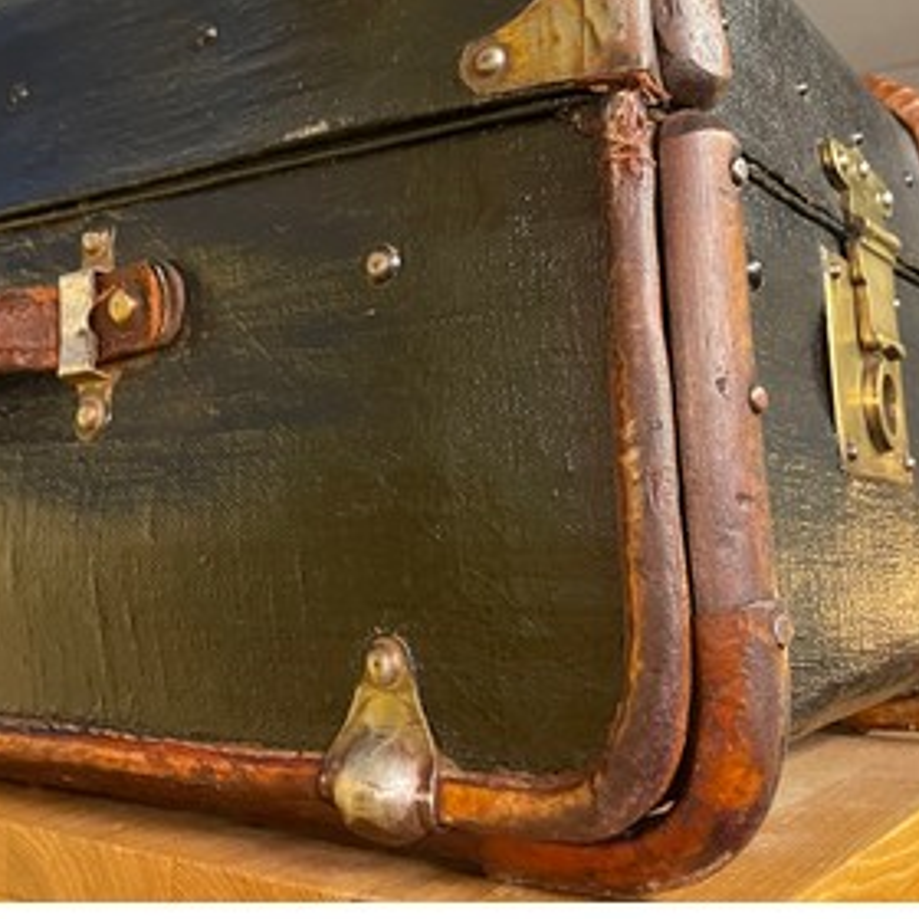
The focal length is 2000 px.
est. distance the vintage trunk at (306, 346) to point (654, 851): 19.5 cm
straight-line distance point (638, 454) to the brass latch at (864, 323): 20.6 cm
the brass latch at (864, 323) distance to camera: 76.2 cm
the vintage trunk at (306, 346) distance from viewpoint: 67.2 cm
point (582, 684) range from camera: 60.4 cm
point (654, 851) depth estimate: 59.7 cm
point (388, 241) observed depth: 65.8 cm
